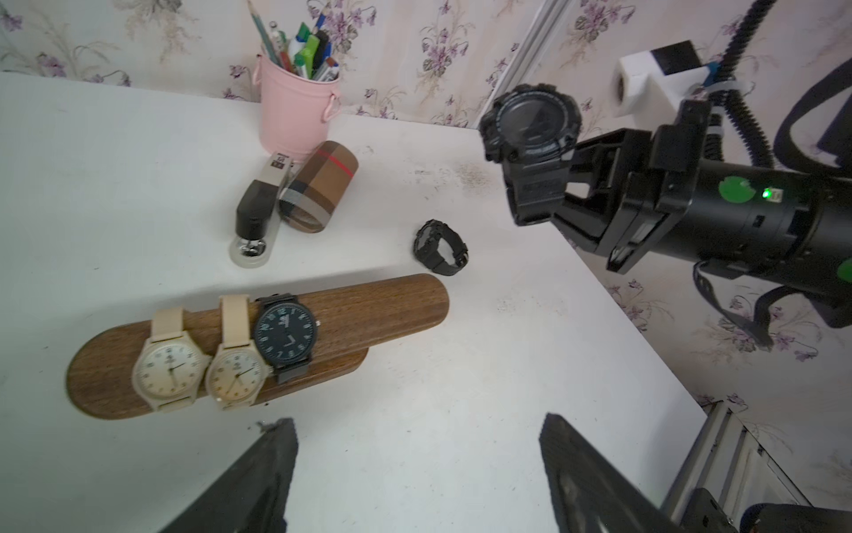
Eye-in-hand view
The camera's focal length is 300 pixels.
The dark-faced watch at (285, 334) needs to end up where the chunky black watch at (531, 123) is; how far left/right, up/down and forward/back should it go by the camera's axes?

15 cm to the right, 12 cm up, 4 cm back

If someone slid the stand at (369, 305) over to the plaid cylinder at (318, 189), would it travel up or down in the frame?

Up

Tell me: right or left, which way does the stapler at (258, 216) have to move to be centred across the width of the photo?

Right

